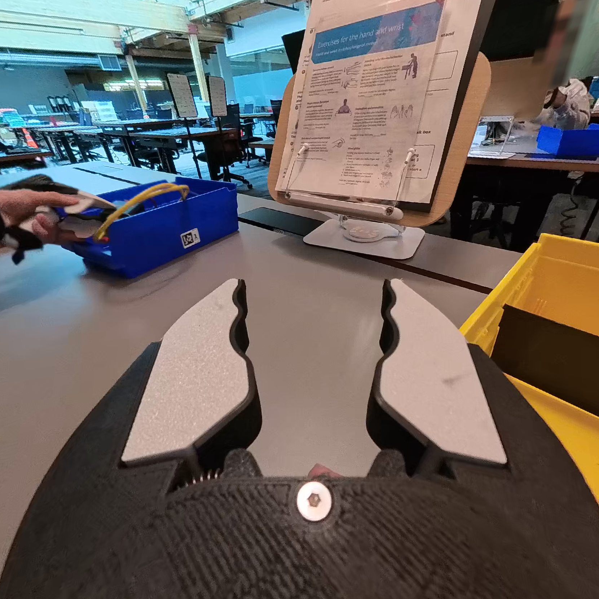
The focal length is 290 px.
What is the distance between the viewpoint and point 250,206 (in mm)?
851

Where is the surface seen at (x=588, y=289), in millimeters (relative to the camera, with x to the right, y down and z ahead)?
(322, -11, 308)

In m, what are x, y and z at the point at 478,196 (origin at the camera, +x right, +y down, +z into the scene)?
(1.047, -0.600, 1.643)

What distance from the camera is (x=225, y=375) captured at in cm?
7.9

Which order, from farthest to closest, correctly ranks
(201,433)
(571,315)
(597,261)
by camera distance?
(571,315) > (597,261) > (201,433)

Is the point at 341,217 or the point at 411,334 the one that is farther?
the point at 341,217

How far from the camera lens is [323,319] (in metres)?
0.388

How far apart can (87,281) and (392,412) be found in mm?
606

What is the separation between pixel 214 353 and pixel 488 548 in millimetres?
73

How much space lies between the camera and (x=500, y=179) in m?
1.431

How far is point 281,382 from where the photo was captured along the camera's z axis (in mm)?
305

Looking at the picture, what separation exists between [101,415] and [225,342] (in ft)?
0.111

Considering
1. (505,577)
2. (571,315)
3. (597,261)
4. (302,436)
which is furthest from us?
(571,315)

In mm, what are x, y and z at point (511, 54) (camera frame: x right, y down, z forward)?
(854, -986, 1125)

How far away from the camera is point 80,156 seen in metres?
5.162

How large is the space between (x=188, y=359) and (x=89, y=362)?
1.139 feet

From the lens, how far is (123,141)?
14.179 ft

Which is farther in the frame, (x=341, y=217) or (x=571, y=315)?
(x=341, y=217)

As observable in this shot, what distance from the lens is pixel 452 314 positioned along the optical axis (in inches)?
14.74

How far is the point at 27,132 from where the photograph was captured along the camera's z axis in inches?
184.33

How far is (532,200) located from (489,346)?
174.6 centimetres

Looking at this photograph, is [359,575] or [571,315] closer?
[359,575]
